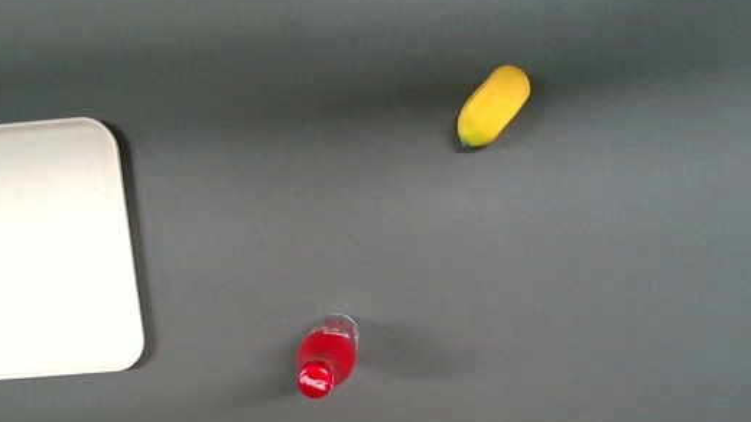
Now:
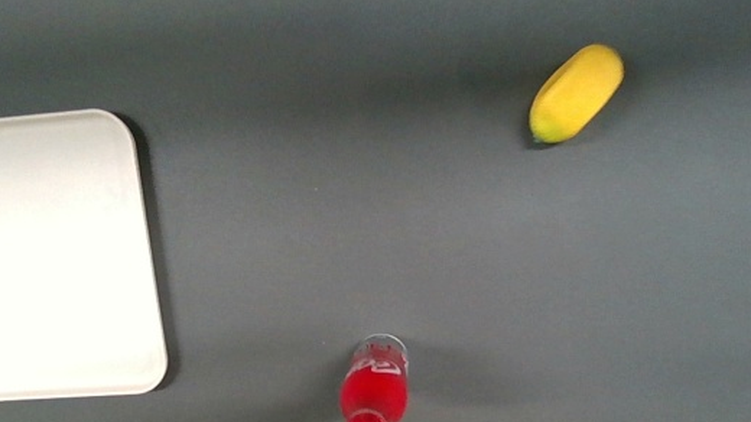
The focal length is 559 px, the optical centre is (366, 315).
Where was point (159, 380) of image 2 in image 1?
[137, 359]
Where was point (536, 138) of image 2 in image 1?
[463, 142]
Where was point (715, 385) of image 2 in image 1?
[624, 354]
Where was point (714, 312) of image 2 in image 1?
[619, 291]
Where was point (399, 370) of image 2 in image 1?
[348, 335]
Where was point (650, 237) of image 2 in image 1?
[563, 227]
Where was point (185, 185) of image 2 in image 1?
[162, 184]
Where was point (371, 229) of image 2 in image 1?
[326, 221]
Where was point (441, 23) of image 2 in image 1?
[381, 48]
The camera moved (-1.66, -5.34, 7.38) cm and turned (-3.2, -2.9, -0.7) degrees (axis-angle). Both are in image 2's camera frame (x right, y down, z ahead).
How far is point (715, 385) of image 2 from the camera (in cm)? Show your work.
Same point in image 1: (624, 354)
Lens distortion: small
Without the rotation = (624, 354) rotated by (3.2, 2.9, 0.7) degrees = (658, 327)
Parallax in y = 327 - 385 = -58 px
Pixels from centre = 327 - 315 = 12 px
Depth = (focal length * move down - pixels from centre * move ahead) / parallax = (559 * (-5.34) - 12 * 7.38) / (-58) = (-2985.06 - 88.56) / (-58) = -3073.62 / (-58) = 53.0 cm
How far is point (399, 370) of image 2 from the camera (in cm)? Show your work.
Same point in image 1: (348, 335)
Lens distortion: small
Without the rotation = (348, 335) rotated by (3.2, 2.9, 0.7) degrees = (376, 304)
Parallax in y = 304 - 370 = -66 px
Pixels from centre = 304 - 315 = -11 px
Depth = (focal length * move down - pixels from centre * move ahead) / parallax = (559 * (-5.34) - (-11) * 7.38) / (-66) = (-2985.06 - (-81.18)) / (-66) = -2903.88 / (-66) = 44.0 cm
